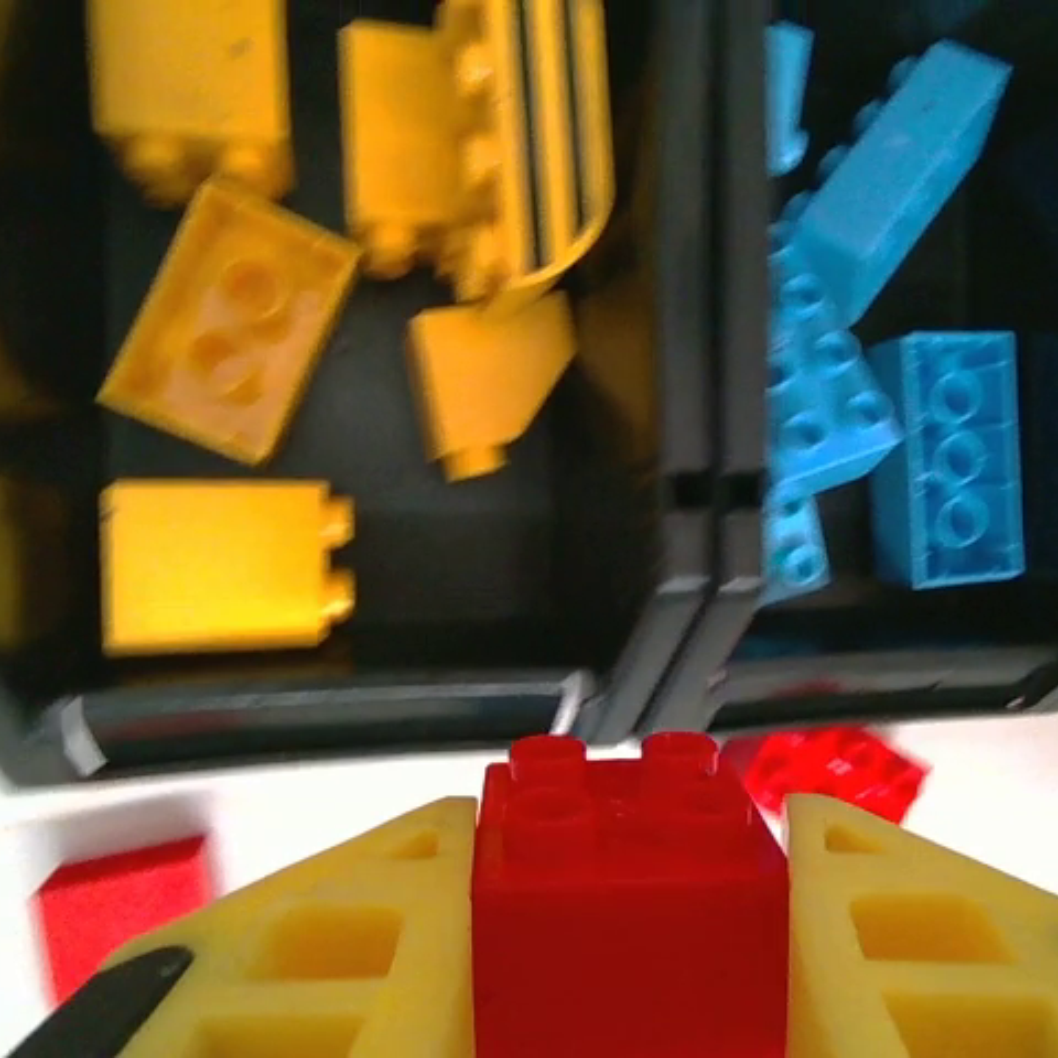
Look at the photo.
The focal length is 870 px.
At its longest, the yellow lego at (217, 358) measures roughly 2 inches.
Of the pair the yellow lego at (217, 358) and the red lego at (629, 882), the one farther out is the yellow lego.
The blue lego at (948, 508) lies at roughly 9 inches from the camera.
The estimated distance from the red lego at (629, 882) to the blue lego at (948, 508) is 7 inches.
